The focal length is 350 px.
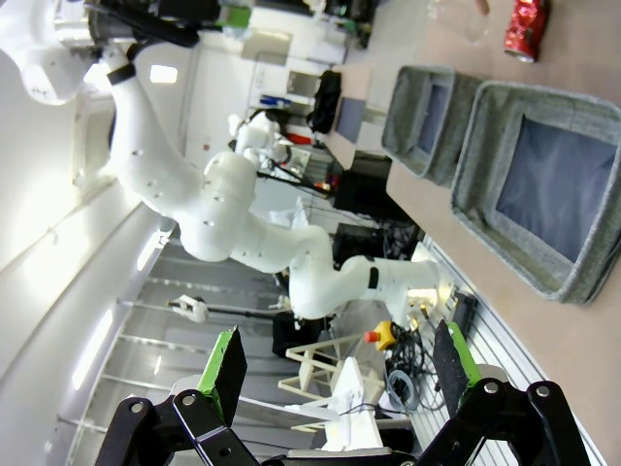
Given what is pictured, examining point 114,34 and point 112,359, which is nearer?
point 114,34

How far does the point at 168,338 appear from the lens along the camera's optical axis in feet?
12.019

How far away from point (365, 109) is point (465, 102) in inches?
52.29

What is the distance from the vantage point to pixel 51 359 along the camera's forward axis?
2.082 meters

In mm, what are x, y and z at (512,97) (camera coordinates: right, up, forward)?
(315, 223, 453)

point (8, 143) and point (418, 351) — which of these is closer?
point (418, 351)

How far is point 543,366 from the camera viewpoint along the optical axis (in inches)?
14.72

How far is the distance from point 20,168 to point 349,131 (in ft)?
6.407

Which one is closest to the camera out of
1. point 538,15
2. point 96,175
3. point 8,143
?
point 538,15

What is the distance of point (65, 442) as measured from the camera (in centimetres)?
199.4

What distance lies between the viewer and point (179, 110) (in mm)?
5020

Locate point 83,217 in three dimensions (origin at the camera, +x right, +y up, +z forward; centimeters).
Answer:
(-179.5, 19.3, 245.1)

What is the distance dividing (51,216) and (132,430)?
252.6cm

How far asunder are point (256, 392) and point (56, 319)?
2120 mm

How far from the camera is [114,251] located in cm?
334.9

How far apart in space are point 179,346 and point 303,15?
17.014ft

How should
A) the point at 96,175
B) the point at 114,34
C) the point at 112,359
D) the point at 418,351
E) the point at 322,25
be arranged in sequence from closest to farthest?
the point at 114,34
the point at 418,351
the point at 96,175
the point at 112,359
the point at 322,25

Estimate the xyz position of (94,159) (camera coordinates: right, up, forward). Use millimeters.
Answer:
(-1731, 667, 2469)

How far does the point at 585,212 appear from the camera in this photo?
338 mm

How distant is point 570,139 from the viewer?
14.37 inches

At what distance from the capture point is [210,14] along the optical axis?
0.932ft

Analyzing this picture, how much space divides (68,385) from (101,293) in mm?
1035

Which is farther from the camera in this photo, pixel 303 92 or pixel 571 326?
pixel 303 92
